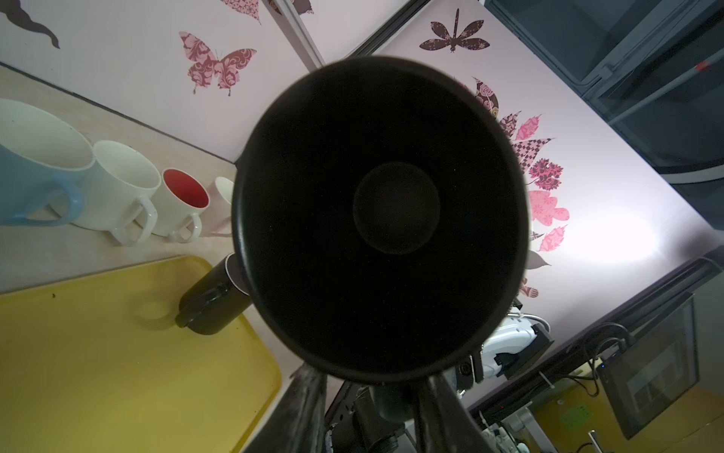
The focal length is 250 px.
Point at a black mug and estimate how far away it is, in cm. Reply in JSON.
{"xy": [212, 304], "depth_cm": 34.8}
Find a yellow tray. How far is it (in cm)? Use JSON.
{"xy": [114, 381], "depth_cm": 26.8}
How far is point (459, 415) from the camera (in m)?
0.064
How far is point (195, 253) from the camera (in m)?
0.474
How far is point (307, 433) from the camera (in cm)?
6.9
